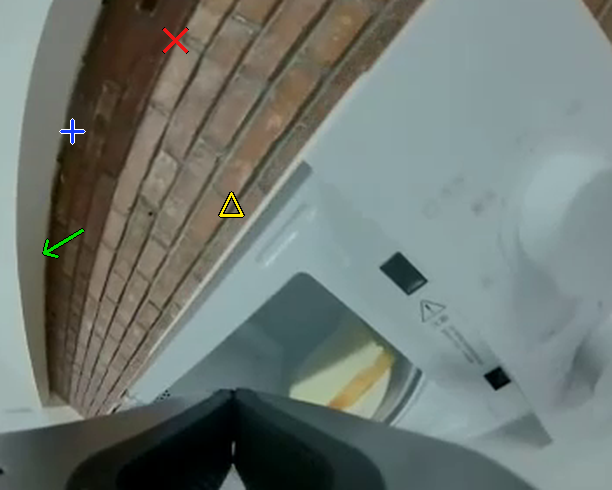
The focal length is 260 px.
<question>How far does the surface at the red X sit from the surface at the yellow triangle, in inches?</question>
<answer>11.4 inches</answer>
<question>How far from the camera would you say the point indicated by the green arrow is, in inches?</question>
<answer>20.1 inches</answer>
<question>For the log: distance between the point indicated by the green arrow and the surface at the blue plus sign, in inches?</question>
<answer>14.9 inches</answer>
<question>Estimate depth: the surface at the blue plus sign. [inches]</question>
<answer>15.8 inches</answer>
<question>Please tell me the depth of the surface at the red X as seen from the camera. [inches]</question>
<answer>13.0 inches</answer>
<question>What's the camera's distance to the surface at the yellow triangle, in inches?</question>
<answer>17.2 inches</answer>
